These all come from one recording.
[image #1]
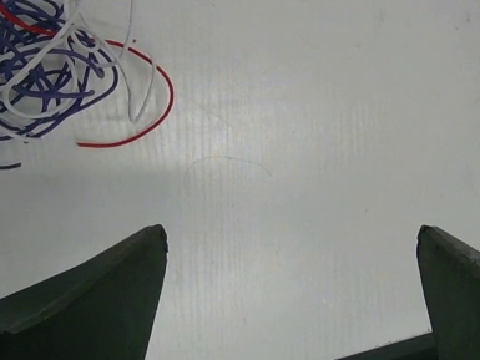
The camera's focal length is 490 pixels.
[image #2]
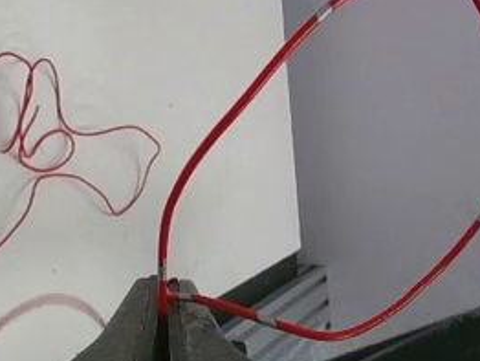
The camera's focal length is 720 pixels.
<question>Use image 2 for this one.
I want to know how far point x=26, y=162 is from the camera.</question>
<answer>46.5 cm.</answer>
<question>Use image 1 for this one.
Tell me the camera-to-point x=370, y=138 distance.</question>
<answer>31.6 cm.</answer>
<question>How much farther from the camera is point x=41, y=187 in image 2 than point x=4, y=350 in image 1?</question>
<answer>40.5 cm.</answer>
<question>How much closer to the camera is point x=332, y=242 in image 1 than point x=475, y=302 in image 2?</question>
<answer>48.0 cm.</answer>
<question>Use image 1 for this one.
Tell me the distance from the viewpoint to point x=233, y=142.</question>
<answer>28.3 cm.</answer>
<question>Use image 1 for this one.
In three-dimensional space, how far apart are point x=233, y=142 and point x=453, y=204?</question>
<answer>17.9 cm.</answer>
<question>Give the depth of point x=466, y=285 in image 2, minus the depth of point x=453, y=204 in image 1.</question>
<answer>44.7 cm.</answer>
